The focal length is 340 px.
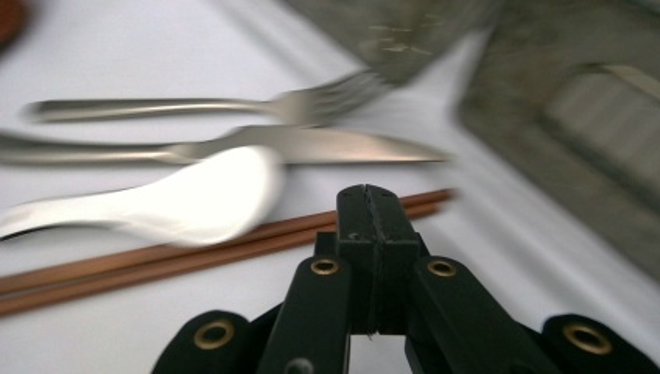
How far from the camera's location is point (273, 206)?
0.148m

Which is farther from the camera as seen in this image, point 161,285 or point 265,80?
point 265,80

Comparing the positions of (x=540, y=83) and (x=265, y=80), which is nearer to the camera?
(x=540, y=83)

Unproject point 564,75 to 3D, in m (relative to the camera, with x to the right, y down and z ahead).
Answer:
(0.071, -0.033, 0.101)

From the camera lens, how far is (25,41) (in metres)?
0.207

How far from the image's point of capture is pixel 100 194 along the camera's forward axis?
151mm

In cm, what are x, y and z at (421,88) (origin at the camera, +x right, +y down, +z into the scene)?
(4.5, -4.9, 16.8)

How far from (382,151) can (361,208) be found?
6.4 cm

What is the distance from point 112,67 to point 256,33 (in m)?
0.084

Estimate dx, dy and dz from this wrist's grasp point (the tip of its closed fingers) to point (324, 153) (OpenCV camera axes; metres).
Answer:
(-0.011, -0.021, 0.037)

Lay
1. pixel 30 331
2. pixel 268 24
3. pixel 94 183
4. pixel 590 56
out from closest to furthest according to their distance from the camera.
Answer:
pixel 590 56 < pixel 30 331 < pixel 94 183 < pixel 268 24

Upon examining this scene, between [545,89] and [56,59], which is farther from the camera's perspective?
[56,59]

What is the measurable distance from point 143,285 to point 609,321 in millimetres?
176

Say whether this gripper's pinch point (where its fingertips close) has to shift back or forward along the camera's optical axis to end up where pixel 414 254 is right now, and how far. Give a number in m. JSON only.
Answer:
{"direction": "back", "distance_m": 0.042}

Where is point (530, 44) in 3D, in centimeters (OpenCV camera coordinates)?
(6.2, -4.4, 10.4)

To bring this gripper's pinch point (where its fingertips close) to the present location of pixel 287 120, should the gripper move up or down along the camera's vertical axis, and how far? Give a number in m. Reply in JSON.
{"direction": "up", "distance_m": 0.038}

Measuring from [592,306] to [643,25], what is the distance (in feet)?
0.311

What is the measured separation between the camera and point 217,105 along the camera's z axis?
16.6cm

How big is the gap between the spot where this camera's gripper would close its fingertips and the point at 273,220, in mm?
47

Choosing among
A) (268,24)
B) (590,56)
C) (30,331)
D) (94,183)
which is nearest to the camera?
(590,56)

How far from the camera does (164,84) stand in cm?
18.1

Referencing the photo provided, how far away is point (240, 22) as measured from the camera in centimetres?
19.6

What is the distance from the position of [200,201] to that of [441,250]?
0.099 m

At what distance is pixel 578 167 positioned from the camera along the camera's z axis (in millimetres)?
118

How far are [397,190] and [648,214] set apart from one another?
8.3cm

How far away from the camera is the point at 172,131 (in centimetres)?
16.6

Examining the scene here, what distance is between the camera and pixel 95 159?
0.523 feet
